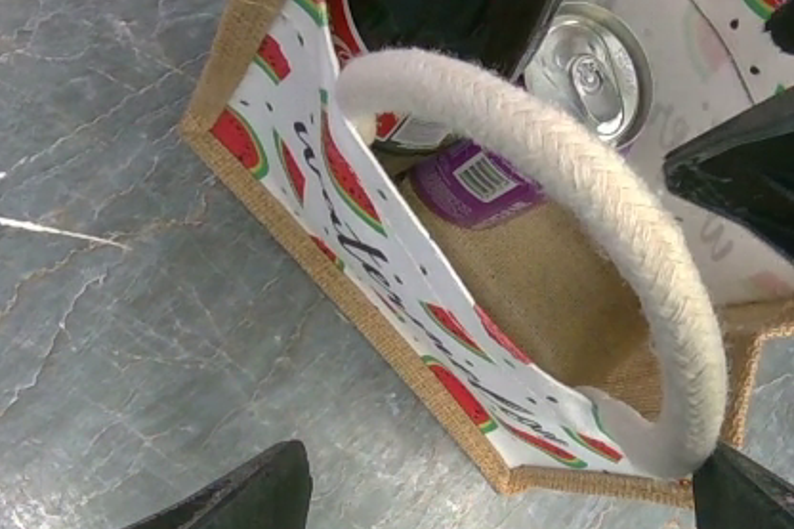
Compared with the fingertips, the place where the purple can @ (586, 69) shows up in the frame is higher.
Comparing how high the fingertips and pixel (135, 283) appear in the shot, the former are lower.
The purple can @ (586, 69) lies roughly 6.5 inches from the fingertips.
